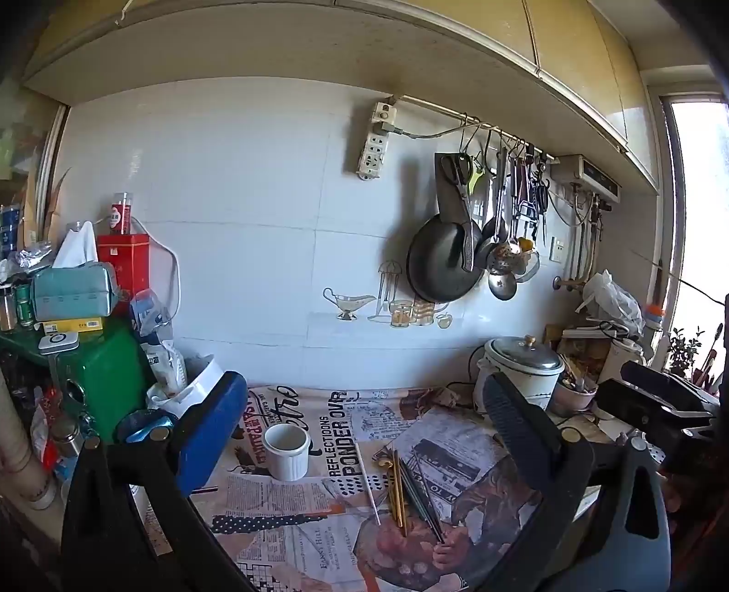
Between the surface at (377, 335) and the surface at (483, 77), the one closer to the camera is the surface at (483, 77).
The distance between the lens and the surface at (483, 469) is 516 millimetres.
Relative to the camera, the surface at (197, 311) sits at a depth of 604 millimetres.
The straight-line distance between the surface at (197, 311) and the surface at (483, 469) is 776 millimetres.
When the surface at (486, 156) and the surface at (361, 481) are compared by camera distance, the farther is the surface at (486, 156).
From the look of it, the surface at (284, 93) is 528 millimetres from the camera.
As the crow flies, the surface at (486, 156) to the surface at (284, 93) is 569 millimetres.
